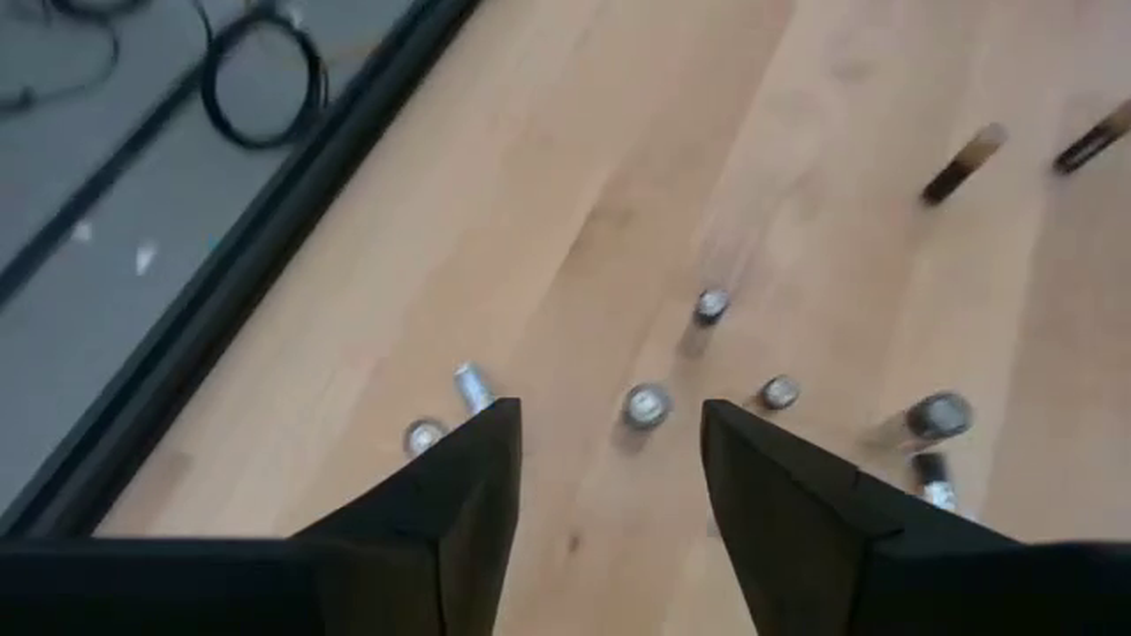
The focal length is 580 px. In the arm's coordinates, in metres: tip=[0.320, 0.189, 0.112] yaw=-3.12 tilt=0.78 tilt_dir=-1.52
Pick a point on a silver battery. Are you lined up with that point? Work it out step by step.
Silver battery: at (472, 387)
Where the gripper would land if it went straight down: (608, 502)
Gap right in the image ≈ -0.051 m
Gap up in the image ≈ 0.043 m
Image right, in the arm's axes = (cos(yaw), sin(yaw)) = (cos(-3.12), sin(-3.12)) = (-1.000, -0.022)
Image up, in the arm's axes = (-sin(yaw), cos(yaw)) = (0.022, -1.000)
Move = gap right × image right + gap up × image up = -0.051 × (-1.000, -0.022) + 0.043 × (0.022, -1.000) = (0.052, -0.042) m
Target = tip + move = (0.320, 0.189) + (0.052, -0.042) = (0.372, 0.147) m
Length of the move = √(0.052² + (-0.042)²) = 0.067 m
Lined up (within 0.02 m)? 0.067 ≥ 0.02, so no
